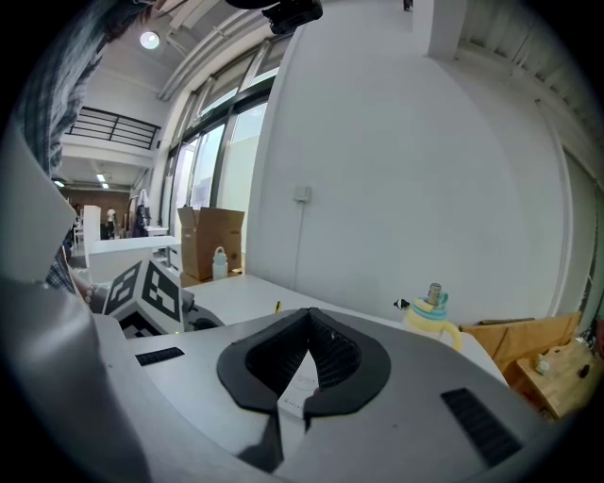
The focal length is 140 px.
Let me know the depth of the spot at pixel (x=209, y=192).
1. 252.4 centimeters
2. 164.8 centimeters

2.

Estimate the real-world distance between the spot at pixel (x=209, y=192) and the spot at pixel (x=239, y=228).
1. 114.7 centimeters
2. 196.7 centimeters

1.

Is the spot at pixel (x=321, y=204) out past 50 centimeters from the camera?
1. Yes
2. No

1.

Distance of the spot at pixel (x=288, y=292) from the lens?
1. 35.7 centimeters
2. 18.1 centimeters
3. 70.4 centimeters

3.

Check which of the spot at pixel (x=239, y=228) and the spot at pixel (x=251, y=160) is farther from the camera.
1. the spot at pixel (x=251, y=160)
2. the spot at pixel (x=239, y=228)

1.

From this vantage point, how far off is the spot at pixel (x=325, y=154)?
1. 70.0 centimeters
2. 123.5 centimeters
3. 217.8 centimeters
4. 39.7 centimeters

1.

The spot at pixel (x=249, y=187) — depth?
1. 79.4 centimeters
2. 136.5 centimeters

2.

